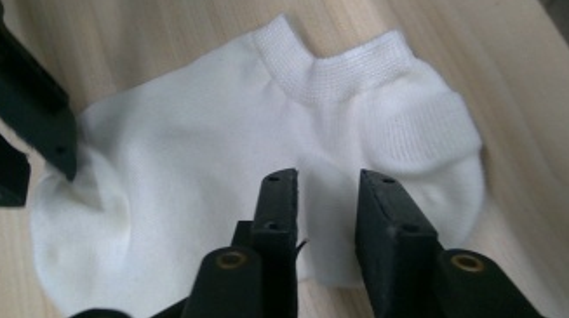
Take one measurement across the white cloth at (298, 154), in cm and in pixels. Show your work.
Real size ≈ 15.0 cm
Endpoints: (35, 196), (473, 127)
Size in pixels = √((473 − 35)² + (196 − 127)²) = 443 px
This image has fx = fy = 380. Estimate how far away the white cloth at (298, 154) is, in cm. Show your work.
Distance = focal length × real size ÷ size in pixels = 380 × 15.0 ÷ 443 = 12.9 cm
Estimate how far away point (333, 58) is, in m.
0.13
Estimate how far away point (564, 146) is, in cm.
11.4
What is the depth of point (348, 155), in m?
0.12
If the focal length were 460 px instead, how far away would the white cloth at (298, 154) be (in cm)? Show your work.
Distance = focal length × real size ÷ size in pixels = 460 × 15.0 ÷ 443 = 15.6 cm
